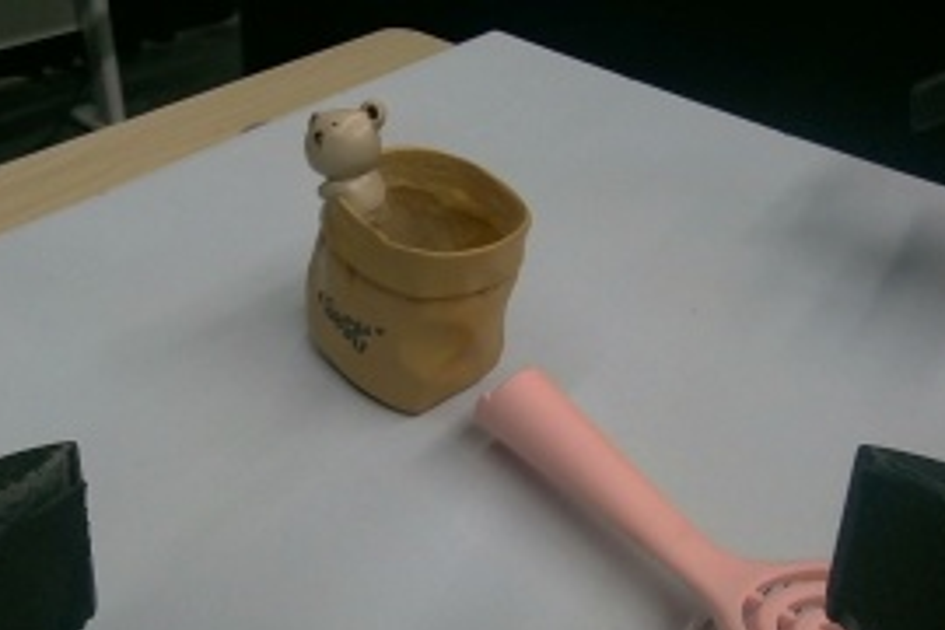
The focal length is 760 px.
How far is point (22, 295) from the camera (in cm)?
33.9
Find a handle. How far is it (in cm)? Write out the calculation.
Position in the image: (530, 411)
Edges: (498, 387), (732, 602)
Apparent span = √((732 - 498)² + (602 - 387)²) = 318 px
Physical span ≈ 10.4 cm
Distance = focal length · physical span / apparent span = 760 · 10.4 / 318 = 24.9 cm
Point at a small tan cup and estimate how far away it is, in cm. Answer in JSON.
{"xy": [414, 264], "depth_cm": 25.7}
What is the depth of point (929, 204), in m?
0.490
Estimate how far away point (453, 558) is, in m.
0.264
